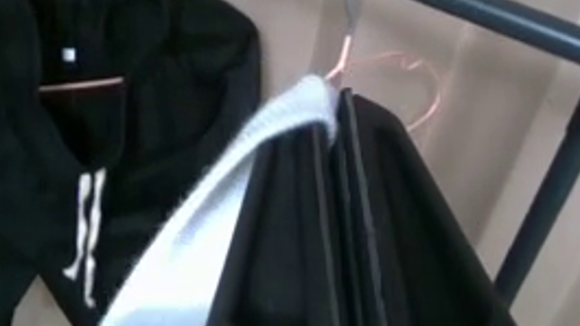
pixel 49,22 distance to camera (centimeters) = 64.1
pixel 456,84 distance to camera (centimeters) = 77.2
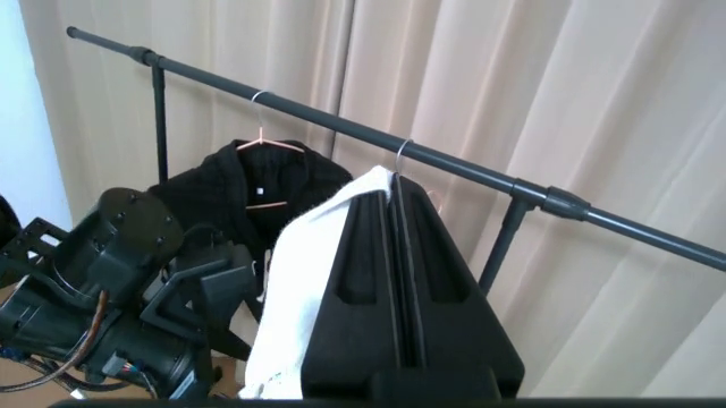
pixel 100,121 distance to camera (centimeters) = 128.4
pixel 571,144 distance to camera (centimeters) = 66.0
